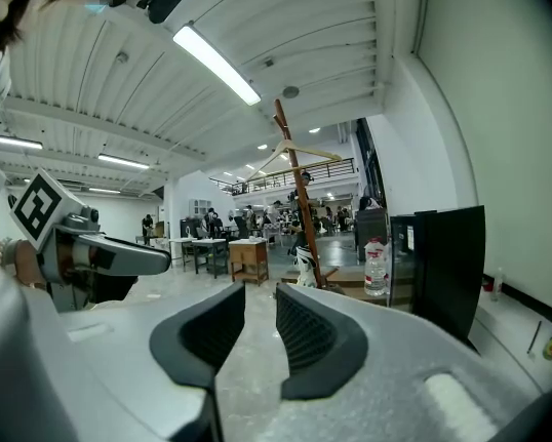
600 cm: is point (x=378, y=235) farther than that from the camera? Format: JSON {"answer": false}
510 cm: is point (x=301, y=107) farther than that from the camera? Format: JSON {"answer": false}
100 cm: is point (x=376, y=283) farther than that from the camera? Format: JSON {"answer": true}
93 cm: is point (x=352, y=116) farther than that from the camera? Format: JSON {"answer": true}
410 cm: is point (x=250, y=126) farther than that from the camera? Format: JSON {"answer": false}
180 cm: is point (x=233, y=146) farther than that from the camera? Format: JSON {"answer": true}
